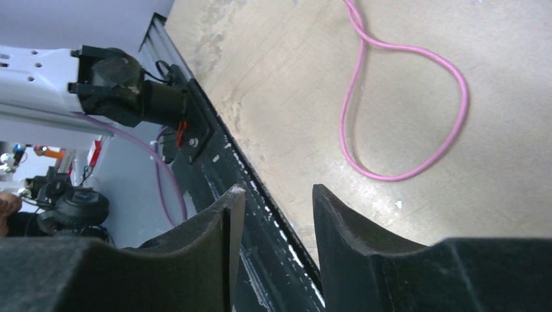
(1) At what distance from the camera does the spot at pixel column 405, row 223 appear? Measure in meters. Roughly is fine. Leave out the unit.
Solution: 0.21
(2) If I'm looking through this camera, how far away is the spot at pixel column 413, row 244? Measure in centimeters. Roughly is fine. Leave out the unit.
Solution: 8
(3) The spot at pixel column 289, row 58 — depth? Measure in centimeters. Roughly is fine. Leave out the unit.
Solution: 32
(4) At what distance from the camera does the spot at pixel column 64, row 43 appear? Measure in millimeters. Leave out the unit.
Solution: 575
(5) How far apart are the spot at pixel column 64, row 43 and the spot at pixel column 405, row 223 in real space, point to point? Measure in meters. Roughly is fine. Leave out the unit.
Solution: 0.71
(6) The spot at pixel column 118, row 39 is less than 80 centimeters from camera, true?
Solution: yes
